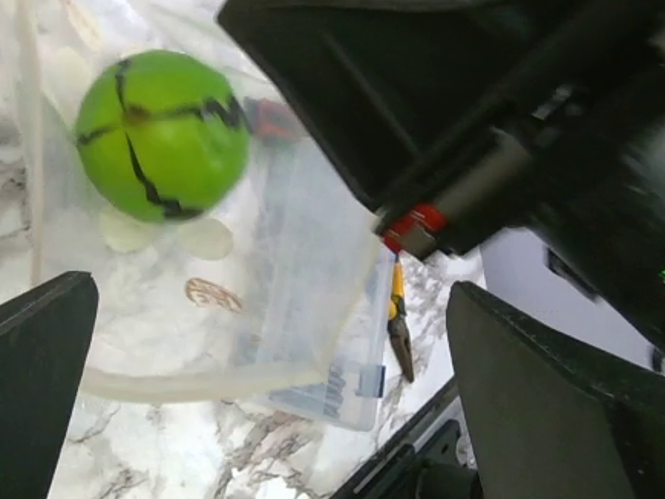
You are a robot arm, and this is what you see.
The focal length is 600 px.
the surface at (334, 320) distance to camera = 49.2 cm
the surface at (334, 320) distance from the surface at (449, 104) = 34.6 cm
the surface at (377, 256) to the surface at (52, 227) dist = 26.9 cm
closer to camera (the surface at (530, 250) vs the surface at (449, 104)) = the surface at (449, 104)
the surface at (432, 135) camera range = 16.6 cm
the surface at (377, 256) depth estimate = 50.9 cm
